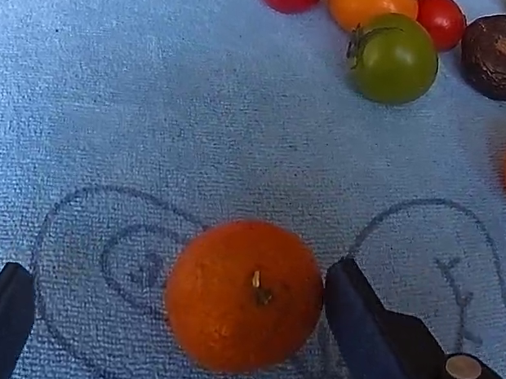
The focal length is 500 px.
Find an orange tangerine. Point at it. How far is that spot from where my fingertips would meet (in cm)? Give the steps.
Where the fingertips would meet: pixel (178, 268), depth: about 13.1 cm
Orange tangerine: pixel (244, 294), depth: about 10.7 cm
Ahead = object depth - fingertip depth = 10.7 - 13.1 = -2.4 cm
Right of the fingertips: about 1.4 cm
Down from the fingertips: about 0.0 cm
Distance = sqrt(ahead^2 + right^2 + down^2) = sqrt((-2.4)^2 + 1.4^2 + 0.0^2) = 2.8 cm
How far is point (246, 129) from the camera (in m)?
0.175
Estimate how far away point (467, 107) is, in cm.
18.7
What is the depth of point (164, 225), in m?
0.150
